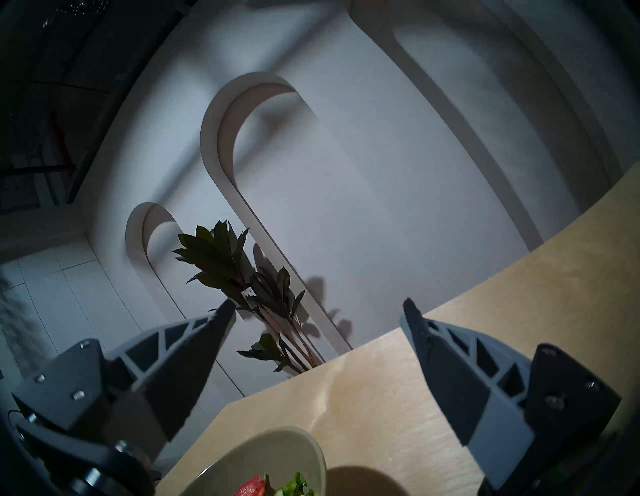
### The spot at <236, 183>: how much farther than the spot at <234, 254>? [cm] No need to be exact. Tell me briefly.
Something like 26 centimeters.

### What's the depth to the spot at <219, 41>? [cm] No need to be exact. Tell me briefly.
Roughly 142 centimeters.

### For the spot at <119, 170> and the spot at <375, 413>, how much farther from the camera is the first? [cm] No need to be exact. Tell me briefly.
Around 158 centimeters, I think.

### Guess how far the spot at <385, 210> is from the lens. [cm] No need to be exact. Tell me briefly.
The depth is 150 centimeters.

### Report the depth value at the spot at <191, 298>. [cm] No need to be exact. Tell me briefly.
Roughly 216 centimeters from the viewpoint.

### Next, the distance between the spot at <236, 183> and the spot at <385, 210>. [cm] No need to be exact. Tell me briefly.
110 centimeters or so.

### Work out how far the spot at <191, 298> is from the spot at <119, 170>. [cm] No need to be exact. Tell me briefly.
That's roughly 131 centimeters.

